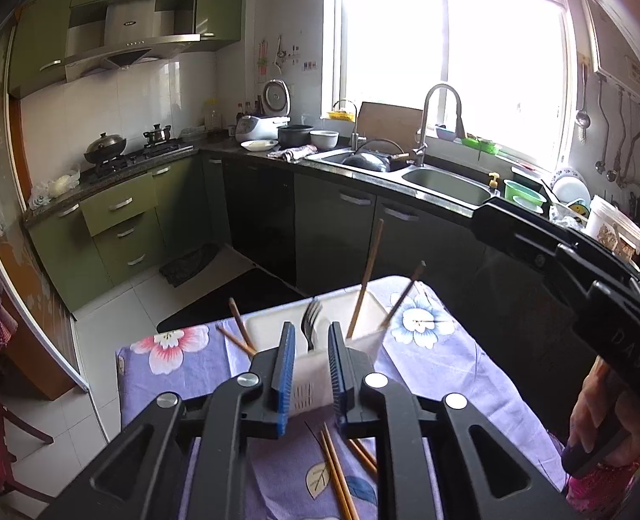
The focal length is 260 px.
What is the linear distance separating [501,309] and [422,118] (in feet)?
2.823

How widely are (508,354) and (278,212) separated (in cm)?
120.2

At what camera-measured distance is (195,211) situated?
65.80 inches

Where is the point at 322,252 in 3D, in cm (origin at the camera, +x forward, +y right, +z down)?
(118.5, 1.2, -3.4)

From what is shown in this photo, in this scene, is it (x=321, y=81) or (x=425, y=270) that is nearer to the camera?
(x=425, y=270)

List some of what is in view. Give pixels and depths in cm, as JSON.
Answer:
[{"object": "white slotted utensil basket", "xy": [312, 383], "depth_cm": 25.8}, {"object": "double sink", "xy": [444, 184], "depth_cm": 104.9}, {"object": "metal fork", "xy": [311, 322], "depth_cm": 25.7}, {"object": "purple floral tablecloth", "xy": [430, 362], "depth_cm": 37.9}, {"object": "dark mat", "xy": [188, 264], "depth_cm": 170.0}, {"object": "tiled floor", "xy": [113, 323], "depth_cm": 120.4}]

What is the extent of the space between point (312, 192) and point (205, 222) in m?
1.093

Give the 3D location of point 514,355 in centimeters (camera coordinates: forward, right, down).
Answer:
(72.8, 73.4, 34.9)

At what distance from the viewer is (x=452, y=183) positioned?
1025 mm

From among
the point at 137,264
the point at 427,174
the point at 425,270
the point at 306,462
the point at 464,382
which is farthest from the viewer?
the point at 137,264

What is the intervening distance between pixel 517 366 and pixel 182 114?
2.695 metres

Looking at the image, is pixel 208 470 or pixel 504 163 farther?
pixel 504 163

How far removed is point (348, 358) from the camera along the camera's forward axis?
0.092 meters

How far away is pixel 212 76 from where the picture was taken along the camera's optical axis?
5.685ft

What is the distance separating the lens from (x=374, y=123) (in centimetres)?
124.8

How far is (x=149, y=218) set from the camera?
1.397 metres

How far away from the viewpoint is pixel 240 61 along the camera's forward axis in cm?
153.1

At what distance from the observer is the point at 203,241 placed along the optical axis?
184.5 centimetres
